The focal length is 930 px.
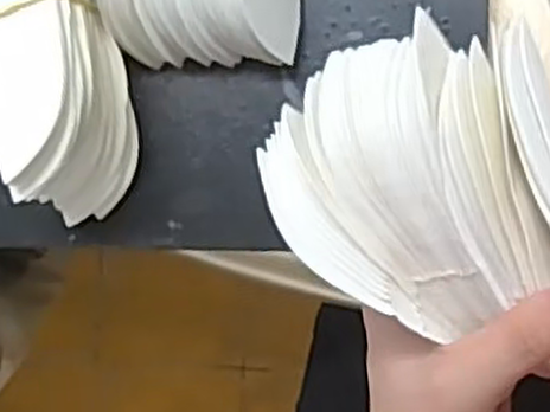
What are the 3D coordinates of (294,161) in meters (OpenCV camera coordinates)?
(0.007, -0.014, 0.299)

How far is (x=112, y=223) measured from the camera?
0.431m

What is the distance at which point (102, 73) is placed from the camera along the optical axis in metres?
0.405

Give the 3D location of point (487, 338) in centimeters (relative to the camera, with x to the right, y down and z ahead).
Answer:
(6.7, 4.2, 28.6)

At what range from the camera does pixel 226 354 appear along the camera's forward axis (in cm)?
116.1

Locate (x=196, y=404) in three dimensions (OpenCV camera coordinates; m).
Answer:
(-0.097, 0.250, 1.171)

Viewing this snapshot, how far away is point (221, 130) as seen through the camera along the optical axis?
41.9 cm

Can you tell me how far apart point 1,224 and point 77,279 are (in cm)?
73.2

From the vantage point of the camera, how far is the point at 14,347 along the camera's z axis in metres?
0.693

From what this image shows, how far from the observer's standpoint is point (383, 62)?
0.999ft

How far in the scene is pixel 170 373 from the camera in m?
1.173

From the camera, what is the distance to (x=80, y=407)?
1.185 m

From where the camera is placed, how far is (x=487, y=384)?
0.284 m
